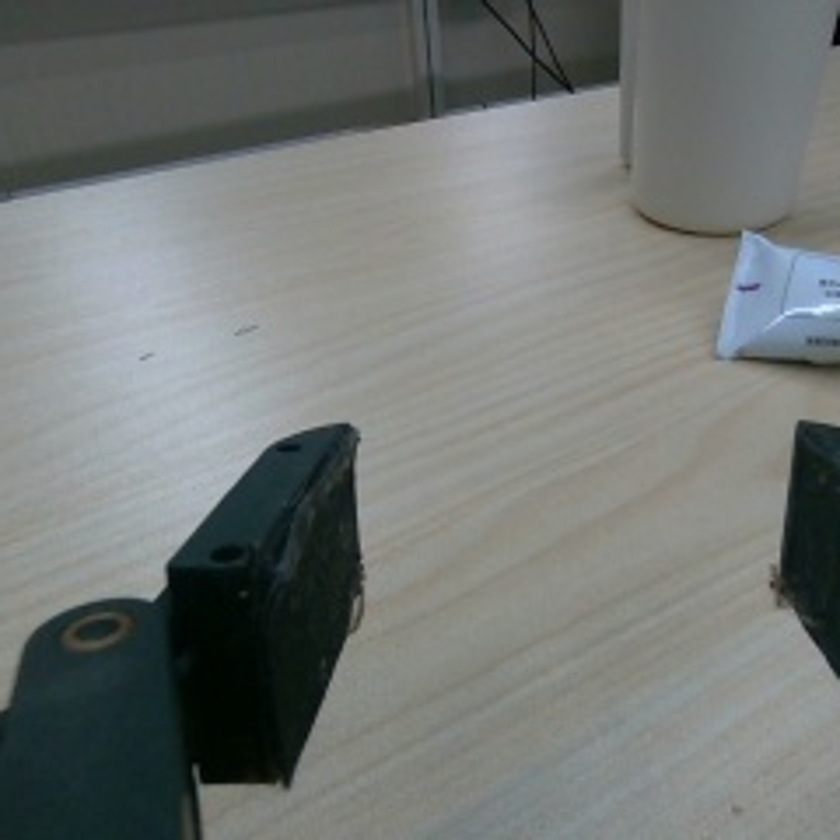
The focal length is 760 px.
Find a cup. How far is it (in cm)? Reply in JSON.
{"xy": [729, 57], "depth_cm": 26.8}
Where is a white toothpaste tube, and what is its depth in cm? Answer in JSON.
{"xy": [820, 306], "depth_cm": 22.4}
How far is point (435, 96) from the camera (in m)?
1.603
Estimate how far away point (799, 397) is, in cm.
21.9
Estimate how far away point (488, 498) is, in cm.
18.7
